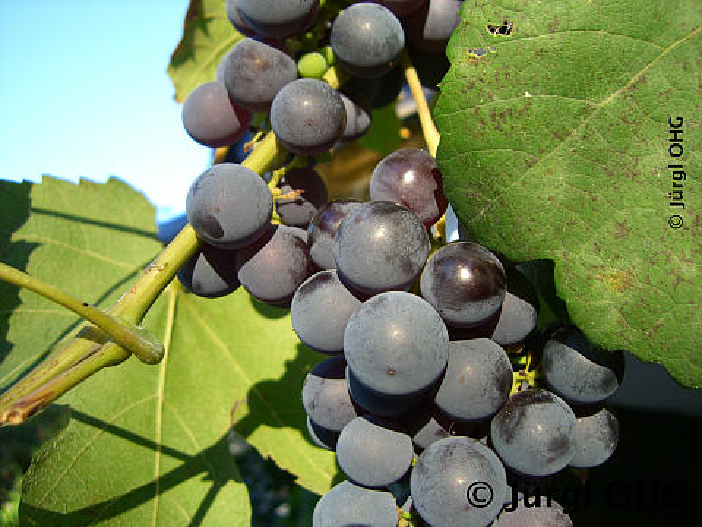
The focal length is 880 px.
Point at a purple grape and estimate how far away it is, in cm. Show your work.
Position in the image: (464, 284)
Edges: (438, 251), (490, 315)
Apparent size = √((490 - 438)² + (315 - 251)²) = 82 px
True size ≈ 1.3 cm
Depth = focal length · true size / apparent size = 880 · 1.3 / 82 = 14.0 cm
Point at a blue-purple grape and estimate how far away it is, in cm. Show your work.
Position in the image: (397, 344)
Edges: (359, 308), (435, 381)
Apparent size = √((435 - 359)² + (381 - 308)²) = 105 px
True size ≈ 1.6 cm
Depth = focal length · true size / apparent size = 880 · 1.6 / 105 = 13.4 cm
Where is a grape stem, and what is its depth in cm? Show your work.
Position in the image: (424, 129)
Edges: (405, 49), (445, 243)
Apparent size = √((445 - 405)² + (243 - 49)²) = 198 px
True size ≈ 3.7 cm
Depth = focal length · true size / apparent size = 880 · 3.7 / 198 = 16.4 cm
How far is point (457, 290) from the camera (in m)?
0.137
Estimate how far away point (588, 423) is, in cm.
14.9
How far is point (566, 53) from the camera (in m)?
0.136
